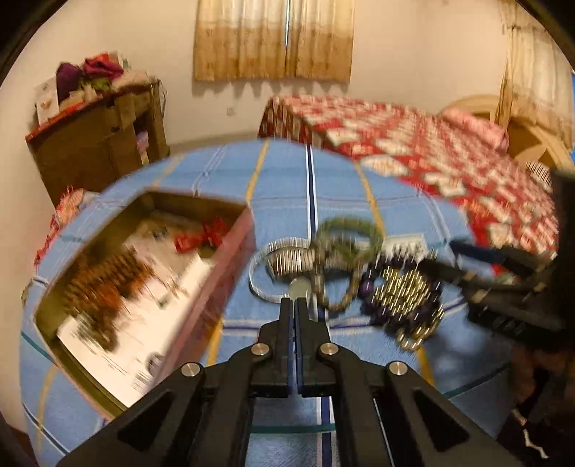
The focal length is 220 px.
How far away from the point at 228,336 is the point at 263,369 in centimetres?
9.4

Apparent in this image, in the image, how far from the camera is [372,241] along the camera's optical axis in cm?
22.0

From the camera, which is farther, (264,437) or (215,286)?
(215,286)

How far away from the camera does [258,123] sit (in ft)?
6.728

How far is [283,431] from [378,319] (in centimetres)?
10.8

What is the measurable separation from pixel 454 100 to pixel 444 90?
16.9 cm

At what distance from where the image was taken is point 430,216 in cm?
23.6

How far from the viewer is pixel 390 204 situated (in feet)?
0.873

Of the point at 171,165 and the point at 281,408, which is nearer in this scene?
the point at 281,408

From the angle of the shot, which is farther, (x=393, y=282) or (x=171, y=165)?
(x=171, y=165)

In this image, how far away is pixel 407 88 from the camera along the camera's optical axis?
77.41 inches

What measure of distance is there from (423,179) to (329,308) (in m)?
0.341

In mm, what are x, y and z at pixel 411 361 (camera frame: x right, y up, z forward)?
(93, -95, 128)

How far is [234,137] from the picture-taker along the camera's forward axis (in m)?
2.078

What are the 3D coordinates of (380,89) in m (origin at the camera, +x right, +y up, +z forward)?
(1.032, 1.649, 1.975)

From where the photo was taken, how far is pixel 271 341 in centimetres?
8.3

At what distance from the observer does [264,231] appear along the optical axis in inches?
9.21
